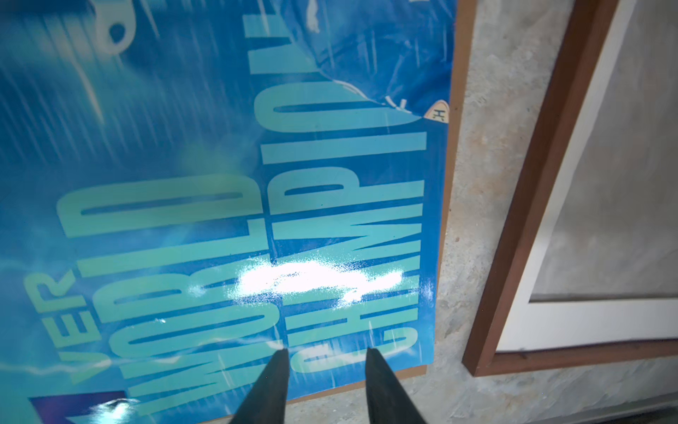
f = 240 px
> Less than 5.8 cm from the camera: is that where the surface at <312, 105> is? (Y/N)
N
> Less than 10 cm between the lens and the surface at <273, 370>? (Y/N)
Y
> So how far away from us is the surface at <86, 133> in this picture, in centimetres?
11.7 cm or so.
